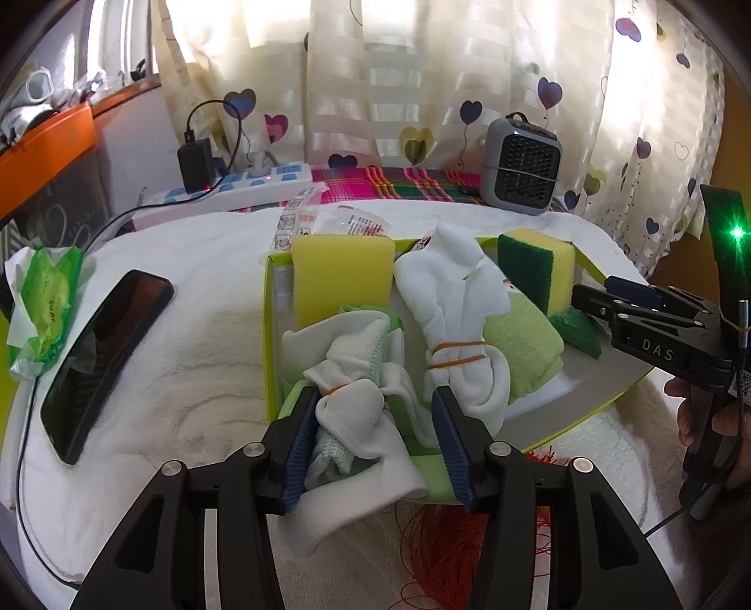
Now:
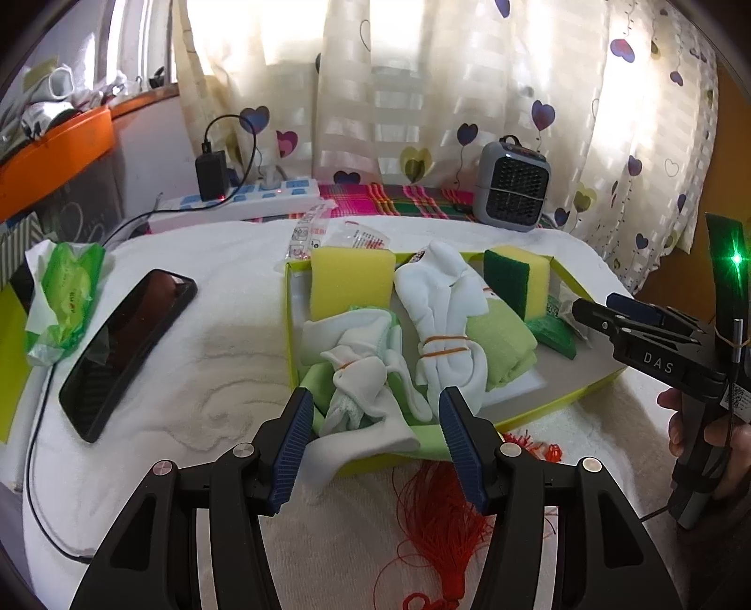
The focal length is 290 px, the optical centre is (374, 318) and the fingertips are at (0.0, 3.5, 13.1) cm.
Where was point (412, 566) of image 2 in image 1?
[418, 608]
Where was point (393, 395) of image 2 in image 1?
[394, 422]
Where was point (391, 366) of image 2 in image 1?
[389, 387]
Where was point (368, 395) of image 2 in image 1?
[359, 432]
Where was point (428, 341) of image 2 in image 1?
[438, 348]
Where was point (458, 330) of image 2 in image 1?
[475, 333]
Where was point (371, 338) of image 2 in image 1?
[364, 351]
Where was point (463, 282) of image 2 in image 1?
[480, 274]
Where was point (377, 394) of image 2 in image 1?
[372, 426]
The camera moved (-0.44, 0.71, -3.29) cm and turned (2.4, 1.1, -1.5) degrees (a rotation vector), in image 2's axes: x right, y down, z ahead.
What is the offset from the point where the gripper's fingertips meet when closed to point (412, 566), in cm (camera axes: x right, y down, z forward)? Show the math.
Same point in image 1: (418, 608)
Lens distortion: too large to triangulate
Depth by eye ≈ 10.8 cm
Right of the camera ≈ 2.0 cm
Down from the camera ≈ 12.8 cm
Offset = (right, down, depth) - fingertips = (2.0, 12.8, 10.8) - (0.0, 3.5, 13.1) = (2.0, 9.3, -2.3) cm
Would closing now pinch that exact spot? no
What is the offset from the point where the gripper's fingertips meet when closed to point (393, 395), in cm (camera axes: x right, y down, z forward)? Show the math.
Same point in image 1: (394, 422)
Lens distortion: small
Corrected for the turn = (394, 422) rotated by (-2.4, -1.1, 1.5) degrees = (386, 436)
Parallax in y = 436 - 395 = 41 px
Pixels from centre = 436 - 318 = 118 px
Depth = (focal length · move down - pixels from centre · move ahead) / parallax = (290 · 0.71 - 118 · (-3.29)) / 41 = (205.9 - (-388.22)) / 41 = 594.12 / 41 = 14.5 cm
Right of the camera = (x - centre x) · depth / focal length = (393 - 374) · 14.5 / 290 = 0.9 cm
Down from the camera = (y - centre y) · depth / focal length = (395 - 318) · 14.5 / 290 = 3.9 cm
Offset = (right, down, depth) - fingertips = (0.9, 3.9, 14.5) - (0.0, 3.5, 13.1) = (0.9, 0.4, 1.4) cm
Would closing now pinch that exact spot? maybe
